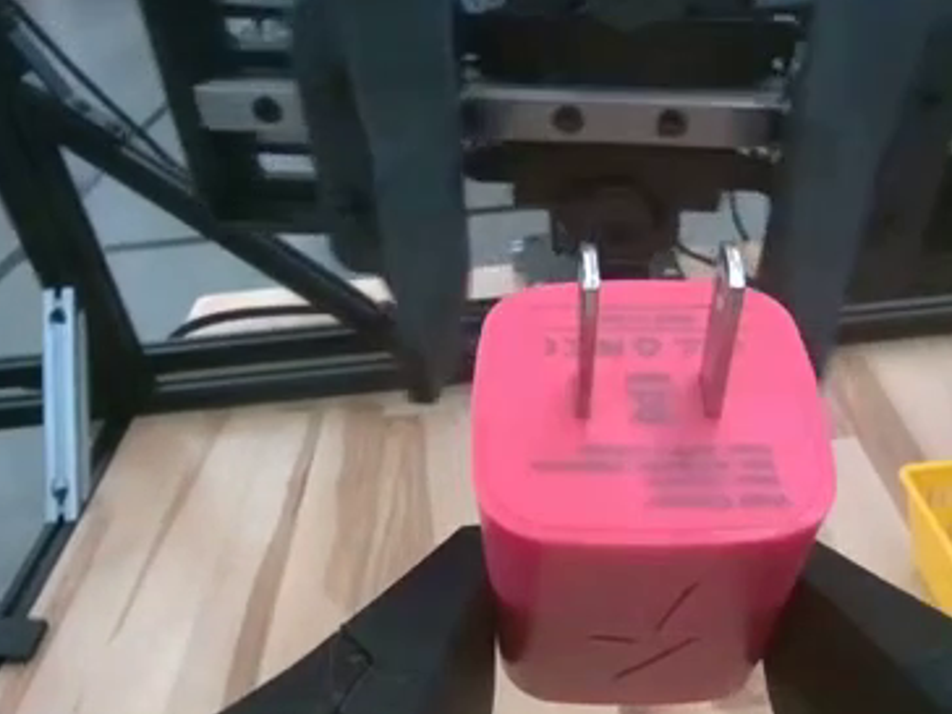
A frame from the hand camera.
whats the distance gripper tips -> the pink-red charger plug It measures 3.5 centimeters.
